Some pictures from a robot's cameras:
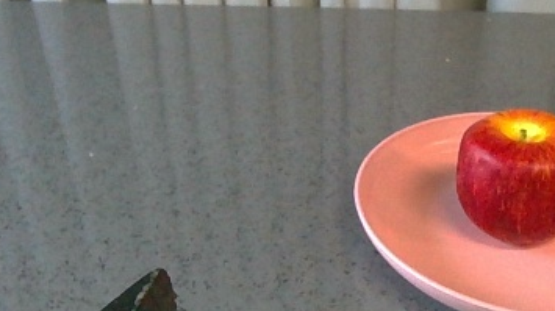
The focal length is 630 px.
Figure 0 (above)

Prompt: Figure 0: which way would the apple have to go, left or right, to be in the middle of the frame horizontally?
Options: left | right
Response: left

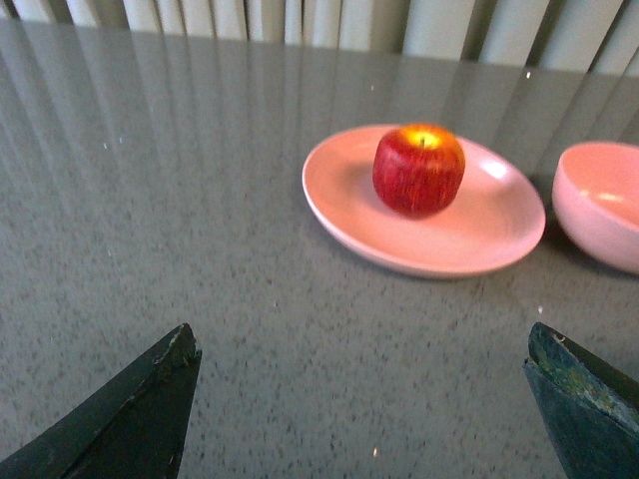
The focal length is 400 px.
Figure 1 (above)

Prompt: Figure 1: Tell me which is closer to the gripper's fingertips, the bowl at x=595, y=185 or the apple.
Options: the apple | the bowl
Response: the apple

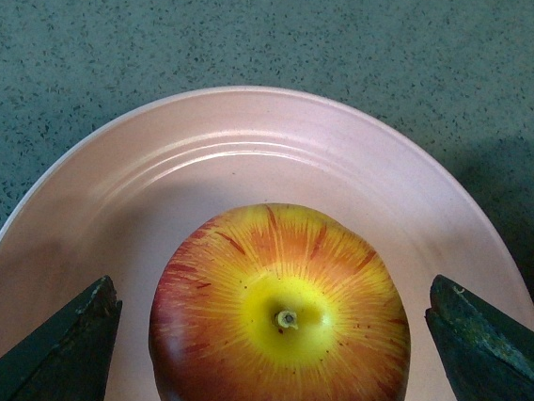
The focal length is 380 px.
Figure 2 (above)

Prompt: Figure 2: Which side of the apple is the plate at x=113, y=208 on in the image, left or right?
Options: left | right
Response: left

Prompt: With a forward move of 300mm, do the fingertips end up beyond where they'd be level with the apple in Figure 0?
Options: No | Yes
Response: Yes

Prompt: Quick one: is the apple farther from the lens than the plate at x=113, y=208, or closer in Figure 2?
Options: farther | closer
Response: closer

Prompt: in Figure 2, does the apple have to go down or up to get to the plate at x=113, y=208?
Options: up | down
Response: up

